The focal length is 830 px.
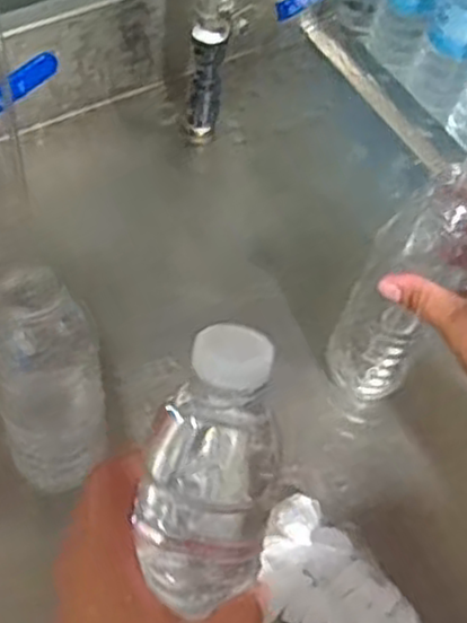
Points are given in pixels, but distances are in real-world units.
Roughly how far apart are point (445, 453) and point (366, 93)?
14.15 inches

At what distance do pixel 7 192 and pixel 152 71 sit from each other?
0.568ft

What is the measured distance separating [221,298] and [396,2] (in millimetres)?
336

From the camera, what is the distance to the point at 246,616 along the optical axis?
0.350 meters

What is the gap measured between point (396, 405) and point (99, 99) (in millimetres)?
366

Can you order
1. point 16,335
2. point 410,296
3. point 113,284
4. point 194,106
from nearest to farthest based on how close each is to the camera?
1. point 16,335
2. point 410,296
3. point 113,284
4. point 194,106

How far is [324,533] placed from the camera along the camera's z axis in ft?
1.746

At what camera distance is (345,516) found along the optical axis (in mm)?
568

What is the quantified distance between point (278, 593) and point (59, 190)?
390 mm

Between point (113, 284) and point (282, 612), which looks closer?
point (282, 612)

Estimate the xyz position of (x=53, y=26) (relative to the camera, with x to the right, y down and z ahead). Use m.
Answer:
(-0.142, -0.222, 0.663)

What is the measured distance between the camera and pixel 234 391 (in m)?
0.318

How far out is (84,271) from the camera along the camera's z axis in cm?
63.1

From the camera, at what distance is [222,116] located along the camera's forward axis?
2.480 ft

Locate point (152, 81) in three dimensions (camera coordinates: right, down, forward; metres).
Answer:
(-0.073, -0.205, 0.761)

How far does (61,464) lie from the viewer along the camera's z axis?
52.1 centimetres

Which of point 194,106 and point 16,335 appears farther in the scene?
point 194,106

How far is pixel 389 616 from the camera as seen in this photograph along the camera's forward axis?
49.9 cm

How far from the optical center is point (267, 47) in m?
0.820

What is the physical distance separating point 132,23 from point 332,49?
21.4 centimetres

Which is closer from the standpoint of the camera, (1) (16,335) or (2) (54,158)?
(1) (16,335)

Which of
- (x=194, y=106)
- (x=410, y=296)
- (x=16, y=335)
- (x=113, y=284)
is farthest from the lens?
(x=194, y=106)

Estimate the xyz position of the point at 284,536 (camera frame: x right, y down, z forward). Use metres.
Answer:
(0.032, 0.142, 0.518)
